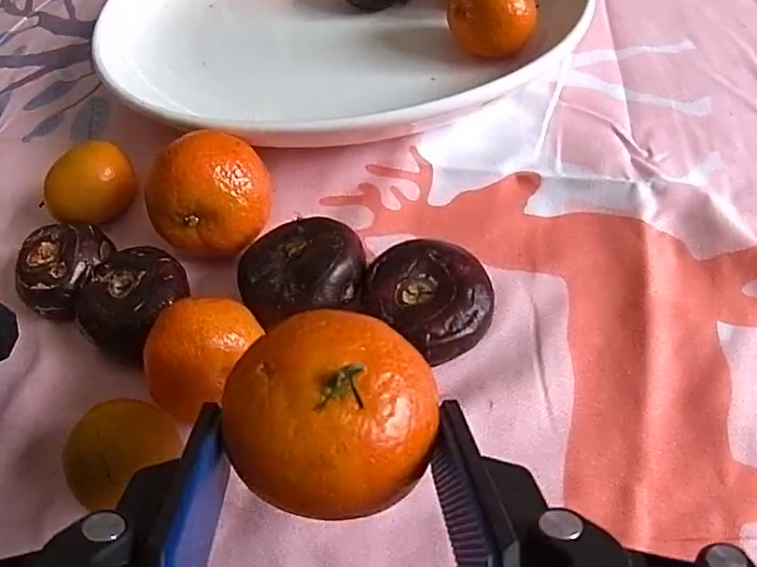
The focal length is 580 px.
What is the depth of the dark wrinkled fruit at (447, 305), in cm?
18.0
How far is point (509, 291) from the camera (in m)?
0.184
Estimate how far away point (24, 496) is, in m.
0.165
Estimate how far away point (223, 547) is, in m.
0.151
